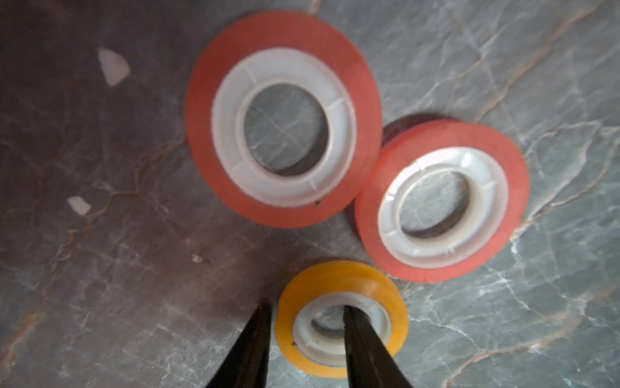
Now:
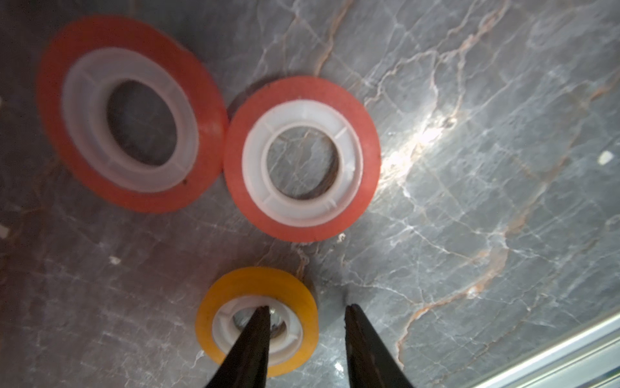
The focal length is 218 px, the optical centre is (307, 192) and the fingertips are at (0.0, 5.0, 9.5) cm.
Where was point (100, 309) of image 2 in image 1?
[163, 302]
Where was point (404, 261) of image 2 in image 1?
[485, 309]
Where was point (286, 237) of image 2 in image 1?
[399, 273]
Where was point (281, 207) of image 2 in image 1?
[400, 243]
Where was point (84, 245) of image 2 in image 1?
[168, 238]
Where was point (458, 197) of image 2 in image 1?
[560, 261]
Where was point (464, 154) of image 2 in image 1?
[583, 224]
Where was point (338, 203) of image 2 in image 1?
[457, 251]
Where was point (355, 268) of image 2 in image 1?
[437, 308]
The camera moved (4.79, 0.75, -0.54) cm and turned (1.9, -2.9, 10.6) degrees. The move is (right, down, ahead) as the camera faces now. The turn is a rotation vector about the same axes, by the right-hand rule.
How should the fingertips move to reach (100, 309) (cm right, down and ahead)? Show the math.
Match in image 1: (163, 302)
Lens distortion: small
Corrected for the turn = (163, 302) rotated by (-1.9, 2.9, -10.6) degrees = (199, 331)
Disparity in x = 199 - 100 = 99 px
Pixels from centre = 199 - 307 = -108 px
Depth = (focal length × move right - pixels from centre × move ahead) / disparity = (218 × 4.79 - (-108) × (-0.54)) / 99 = (1044.22 - 58.32) / 99 = 985.9 / 99 = 10.0 cm
Right of the camera ≈ -9.6 cm
Down from the camera ≈ 5.0 cm
From the fingertips = (right, down, depth) - fingertips = (-9.6, 5.0, 10.0) - (0.0, 5.0, 9.5) = (-9.6, 0.0, 0.5) cm
Would closing now pinch that exact spot? no
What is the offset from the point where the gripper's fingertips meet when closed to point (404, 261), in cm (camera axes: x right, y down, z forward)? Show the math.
Match in image 1: (485, 309)
Lens distortion: small
Corrected for the turn = (485, 309) rotated by (-1.9, 2.9, -10.6) degrees = (528, 286)
Disparity in x = 528 - 404 = 124 px
Pixels from centre = 528 - 307 = 221 px
Depth = (focal length × move right - pixels from centre × move ahead) / disparity = (218 × 4.79 - 221 × (-0.54)) / 124 = (1044.22 - (-119.34)) / 124 = 1163.56 / 124 = 9.4 cm
Right of the camera ≈ 4.1 cm
Down from the camera ≈ 2.8 cm
From the fingertips = (right, down, depth) - fingertips = (4.1, 2.8, 9.4) - (0.0, 5.0, 9.5) = (4.1, -2.2, -0.1) cm
Would closing now pinch that exact spot? no
